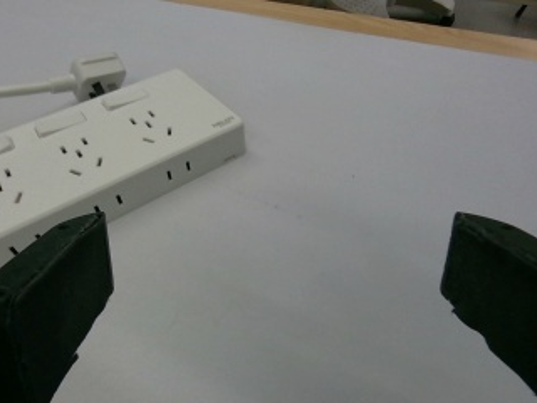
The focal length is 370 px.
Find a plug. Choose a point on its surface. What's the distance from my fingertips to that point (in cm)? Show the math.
Where the fingertips would meet: at (271, 222), depth: about 11.2 cm
Plug: at (98, 71), depth: about 25.6 cm
Forward = object depth - fingertip depth = 25.6 - 11.2 = 14.4 cm
Right of the fingertips: about -11.1 cm
Down from the fingertips: about -9.8 cm
Total distance = sqrt(forward^2 + right^2 + down^2) = sqrt(14.4^2 + (-11.1)^2 + (-9.8)^2) = 20.7 cm
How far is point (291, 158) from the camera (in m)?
0.233
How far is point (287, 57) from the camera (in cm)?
32.2
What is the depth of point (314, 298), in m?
0.169
